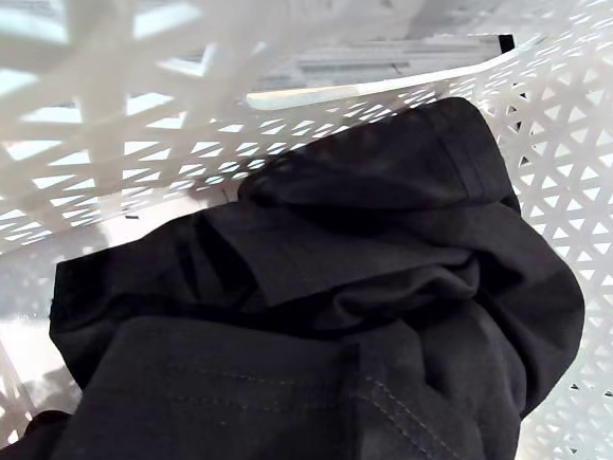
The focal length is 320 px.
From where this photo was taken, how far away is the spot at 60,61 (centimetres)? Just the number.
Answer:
2.3
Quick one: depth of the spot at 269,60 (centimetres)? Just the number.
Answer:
3.7
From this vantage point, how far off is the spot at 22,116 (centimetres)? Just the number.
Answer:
2.8
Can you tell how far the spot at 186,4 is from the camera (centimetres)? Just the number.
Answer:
2.1
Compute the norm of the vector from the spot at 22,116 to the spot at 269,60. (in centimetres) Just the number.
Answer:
2.4
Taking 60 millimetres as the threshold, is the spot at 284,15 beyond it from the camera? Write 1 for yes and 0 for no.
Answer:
0
